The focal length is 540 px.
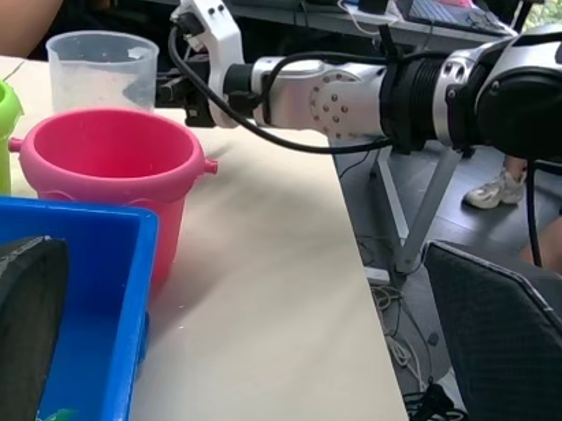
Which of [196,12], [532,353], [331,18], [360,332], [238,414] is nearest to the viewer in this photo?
[532,353]

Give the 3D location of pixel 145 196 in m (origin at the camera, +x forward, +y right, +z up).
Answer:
(0.311, -0.081, 0.008)

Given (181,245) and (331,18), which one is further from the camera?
(331,18)

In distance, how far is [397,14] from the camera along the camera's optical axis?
1.27m

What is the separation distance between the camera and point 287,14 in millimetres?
1231

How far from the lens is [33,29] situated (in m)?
0.85

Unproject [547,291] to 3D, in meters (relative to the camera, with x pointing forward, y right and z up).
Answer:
(0.074, 0.036, -0.011)

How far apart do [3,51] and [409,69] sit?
0.72 meters

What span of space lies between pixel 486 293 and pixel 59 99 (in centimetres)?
43.9

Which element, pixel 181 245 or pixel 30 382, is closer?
pixel 30 382

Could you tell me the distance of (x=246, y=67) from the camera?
46.6 centimetres

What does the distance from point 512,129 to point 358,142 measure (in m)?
0.14

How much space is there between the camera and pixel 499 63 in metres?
0.36

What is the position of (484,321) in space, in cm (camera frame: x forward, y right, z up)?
(8.3, 3.1, -1.7)

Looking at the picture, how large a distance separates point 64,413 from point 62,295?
0.615 feet

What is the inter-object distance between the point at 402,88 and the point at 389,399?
22.2 cm

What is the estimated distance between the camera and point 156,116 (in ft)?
1.29

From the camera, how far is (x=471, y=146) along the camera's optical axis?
0.40 m

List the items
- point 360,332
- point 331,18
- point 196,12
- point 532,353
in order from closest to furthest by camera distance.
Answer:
1. point 532,353
2. point 360,332
3. point 196,12
4. point 331,18

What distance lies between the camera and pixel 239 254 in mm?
420

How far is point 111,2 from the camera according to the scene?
1.17 meters

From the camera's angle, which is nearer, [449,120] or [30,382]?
[30,382]

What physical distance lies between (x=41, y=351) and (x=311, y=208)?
0.42 m
